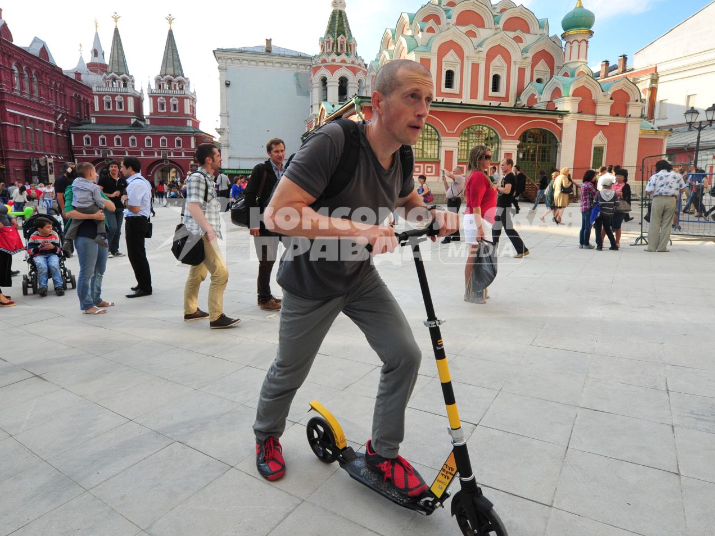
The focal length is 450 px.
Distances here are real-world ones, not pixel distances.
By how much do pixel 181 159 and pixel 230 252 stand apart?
51.3 m

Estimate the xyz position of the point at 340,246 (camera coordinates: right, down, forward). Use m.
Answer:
(-0.07, -0.10, 1.97)

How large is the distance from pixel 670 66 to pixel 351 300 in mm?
43597

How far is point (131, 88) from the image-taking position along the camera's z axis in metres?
59.7

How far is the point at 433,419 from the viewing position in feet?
9.31

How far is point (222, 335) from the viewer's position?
14.9ft

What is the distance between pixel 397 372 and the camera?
2.03 meters

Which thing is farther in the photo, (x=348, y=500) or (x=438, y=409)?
(x=438, y=409)

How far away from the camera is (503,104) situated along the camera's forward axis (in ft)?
87.7

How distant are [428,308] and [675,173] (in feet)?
30.5

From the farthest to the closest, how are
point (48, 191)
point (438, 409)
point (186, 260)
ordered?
point (48, 191) > point (186, 260) > point (438, 409)

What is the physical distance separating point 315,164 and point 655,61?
1793 inches

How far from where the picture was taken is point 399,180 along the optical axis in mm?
2151

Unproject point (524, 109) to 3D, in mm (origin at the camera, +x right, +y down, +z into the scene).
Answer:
(9896, -9414, 25505)

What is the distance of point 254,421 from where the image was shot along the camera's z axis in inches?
102

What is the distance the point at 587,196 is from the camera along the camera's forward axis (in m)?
9.56

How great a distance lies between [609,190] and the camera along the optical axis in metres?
8.99

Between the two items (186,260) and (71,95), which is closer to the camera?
(186,260)

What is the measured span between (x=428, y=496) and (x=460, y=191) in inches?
459

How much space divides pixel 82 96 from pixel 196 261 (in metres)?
62.5

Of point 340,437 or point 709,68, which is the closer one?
point 340,437

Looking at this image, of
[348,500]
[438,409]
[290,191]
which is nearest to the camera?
[290,191]

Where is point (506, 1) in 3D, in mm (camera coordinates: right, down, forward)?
(10033, -17944, 28564)
